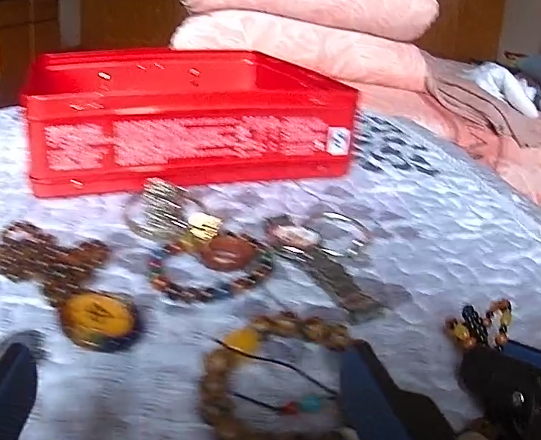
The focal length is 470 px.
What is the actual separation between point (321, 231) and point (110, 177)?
14.0 cm

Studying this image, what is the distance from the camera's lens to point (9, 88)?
2174mm

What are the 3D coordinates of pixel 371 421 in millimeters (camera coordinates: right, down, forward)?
(23, 43, 94)

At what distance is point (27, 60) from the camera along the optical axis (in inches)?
91.74

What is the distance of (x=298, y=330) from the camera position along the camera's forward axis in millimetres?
193

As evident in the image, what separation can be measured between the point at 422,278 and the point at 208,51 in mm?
372

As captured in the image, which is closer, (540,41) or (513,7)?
(540,41)

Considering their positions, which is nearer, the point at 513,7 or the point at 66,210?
the point at 66,210

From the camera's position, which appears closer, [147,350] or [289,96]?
[147,350]

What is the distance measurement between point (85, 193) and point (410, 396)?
0.26 meters

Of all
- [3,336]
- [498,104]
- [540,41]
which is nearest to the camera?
[3,336]

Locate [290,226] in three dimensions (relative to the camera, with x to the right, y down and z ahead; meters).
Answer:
(0.012, 0.004, 0.273)

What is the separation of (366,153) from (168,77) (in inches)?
9.26

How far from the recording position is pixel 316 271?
23.8cm

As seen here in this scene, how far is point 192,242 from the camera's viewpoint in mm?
250

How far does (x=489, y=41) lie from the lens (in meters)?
3.31

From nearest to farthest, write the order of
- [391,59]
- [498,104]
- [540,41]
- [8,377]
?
[8,377], [498,104], [391,59], [540,41]

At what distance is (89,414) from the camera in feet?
0.46

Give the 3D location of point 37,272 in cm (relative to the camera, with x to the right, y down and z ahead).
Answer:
(-10.8, 2.5, 19.7)

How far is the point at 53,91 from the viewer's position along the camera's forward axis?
444 millimetres

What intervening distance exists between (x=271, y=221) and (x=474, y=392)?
0.15 m

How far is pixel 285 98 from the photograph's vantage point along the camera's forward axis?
32.0 centimetres
